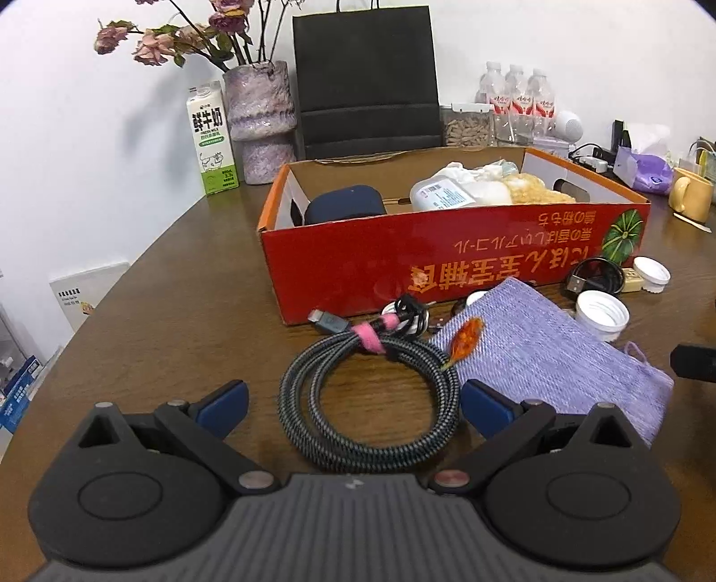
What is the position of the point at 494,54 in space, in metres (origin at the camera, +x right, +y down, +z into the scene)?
(0.310, -0.548, 0.551)

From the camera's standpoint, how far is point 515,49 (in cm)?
53.6

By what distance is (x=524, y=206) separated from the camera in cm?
19.2

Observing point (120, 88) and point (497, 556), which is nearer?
point (497, 556)

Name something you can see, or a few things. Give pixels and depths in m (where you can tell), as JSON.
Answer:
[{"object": "milk carton", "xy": [213, 139], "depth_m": 0.563}, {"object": "purple cloth pouch", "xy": [551, 354], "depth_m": 0.171}, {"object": "dark blue case", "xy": [345, 204], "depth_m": 0.284}, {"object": "red cardboard box", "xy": [448, 264], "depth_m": 0.212}, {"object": "coiled braided cable", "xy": [367, 403]}, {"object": "black paper bag", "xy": [365, 85], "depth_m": 0.516}]

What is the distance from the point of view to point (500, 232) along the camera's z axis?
0.661 feet

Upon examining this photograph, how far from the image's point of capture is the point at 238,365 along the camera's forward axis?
0.205 metres

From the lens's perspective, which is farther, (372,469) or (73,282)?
(73,282)

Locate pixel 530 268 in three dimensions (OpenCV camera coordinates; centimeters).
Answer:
(13.0, -2.3, 22.4)

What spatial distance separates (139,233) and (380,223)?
0.838m

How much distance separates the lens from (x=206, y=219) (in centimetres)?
48.1

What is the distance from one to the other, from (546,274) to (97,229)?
1.042 meters

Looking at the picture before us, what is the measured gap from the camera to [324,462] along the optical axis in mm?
135

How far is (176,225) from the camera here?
1.576 feet

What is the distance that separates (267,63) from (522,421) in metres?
0.635

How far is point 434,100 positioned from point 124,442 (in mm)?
645

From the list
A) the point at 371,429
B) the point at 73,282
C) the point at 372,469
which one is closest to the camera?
the point at 372,469

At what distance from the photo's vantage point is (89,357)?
0.223m
